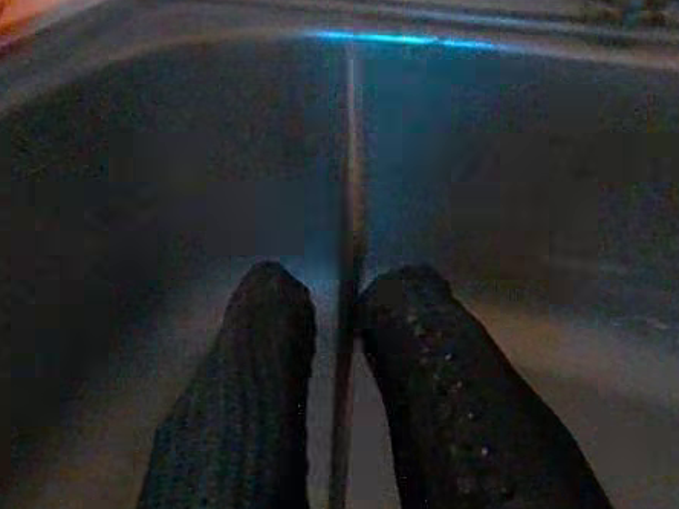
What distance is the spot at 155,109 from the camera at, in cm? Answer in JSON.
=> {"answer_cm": 27.8}
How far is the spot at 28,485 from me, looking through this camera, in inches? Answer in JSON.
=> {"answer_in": 9.4}
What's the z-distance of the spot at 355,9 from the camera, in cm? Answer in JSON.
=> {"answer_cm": 31.2}
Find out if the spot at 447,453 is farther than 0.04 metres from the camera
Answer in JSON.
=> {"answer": true}
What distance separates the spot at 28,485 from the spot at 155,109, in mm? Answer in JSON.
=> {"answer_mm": 171}
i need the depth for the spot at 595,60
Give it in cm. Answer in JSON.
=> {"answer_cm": 27.6}
